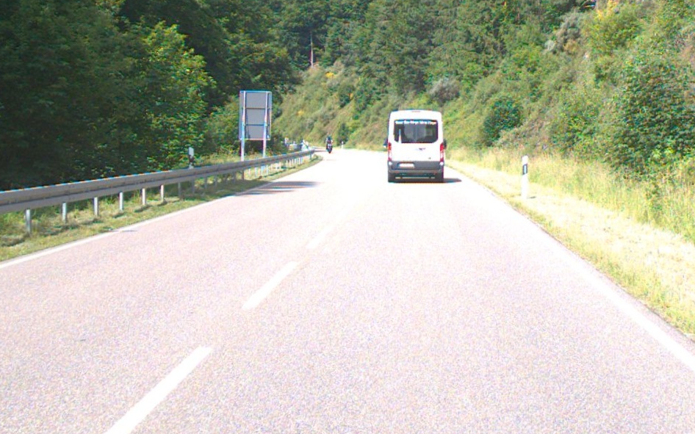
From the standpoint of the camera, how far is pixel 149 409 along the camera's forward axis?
6.88m

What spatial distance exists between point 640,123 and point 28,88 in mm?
15265

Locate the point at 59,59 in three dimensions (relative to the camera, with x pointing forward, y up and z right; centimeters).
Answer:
(2780, 347, -659)

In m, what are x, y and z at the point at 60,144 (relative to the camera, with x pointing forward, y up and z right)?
(29.15, 1.68, -6.86)

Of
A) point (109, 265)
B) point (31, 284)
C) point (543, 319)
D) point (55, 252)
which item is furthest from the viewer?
point (55, 252)

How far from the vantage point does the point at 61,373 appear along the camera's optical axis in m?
8.05

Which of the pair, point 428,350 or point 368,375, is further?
point 428,350

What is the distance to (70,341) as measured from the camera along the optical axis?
9.30 metres

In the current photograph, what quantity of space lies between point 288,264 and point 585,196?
635 inches

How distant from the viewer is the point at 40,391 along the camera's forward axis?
7523 mm

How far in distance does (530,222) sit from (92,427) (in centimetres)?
1626

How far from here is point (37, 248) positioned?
56.4 ft

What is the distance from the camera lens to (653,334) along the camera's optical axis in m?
9.34

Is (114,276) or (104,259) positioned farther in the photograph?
(104,259)

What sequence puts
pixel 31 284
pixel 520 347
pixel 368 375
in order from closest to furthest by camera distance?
1. pixel 368 375
2. pixel 520 347
3. pixel 31 284

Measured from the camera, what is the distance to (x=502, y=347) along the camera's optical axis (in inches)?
347

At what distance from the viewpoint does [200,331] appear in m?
9.65

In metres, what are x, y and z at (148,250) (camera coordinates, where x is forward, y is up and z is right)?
(16.91, -0.42, -2.75)

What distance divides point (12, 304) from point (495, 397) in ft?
19.1

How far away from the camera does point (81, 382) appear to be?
7.74m

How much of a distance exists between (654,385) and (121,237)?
13.0 m

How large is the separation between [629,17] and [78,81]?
3693 centimetres

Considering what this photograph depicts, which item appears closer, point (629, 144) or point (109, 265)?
point (109, 265)
